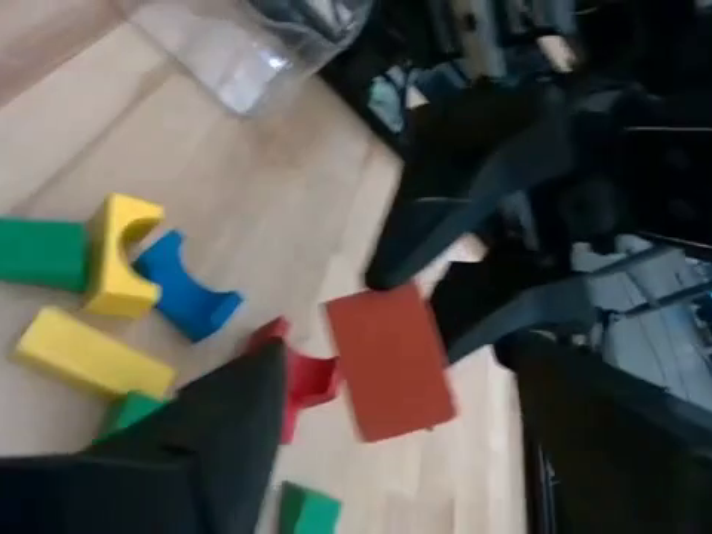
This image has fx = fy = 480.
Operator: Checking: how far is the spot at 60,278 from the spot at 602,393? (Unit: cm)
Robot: Approximately 25.1 cm.
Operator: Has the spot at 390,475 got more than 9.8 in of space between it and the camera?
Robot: Yes.
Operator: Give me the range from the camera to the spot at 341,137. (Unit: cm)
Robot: Approximately 51.5 cm.
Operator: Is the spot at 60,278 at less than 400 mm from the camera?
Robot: Yes.
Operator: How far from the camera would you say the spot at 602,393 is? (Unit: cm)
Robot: Approximately 7.6 cm.
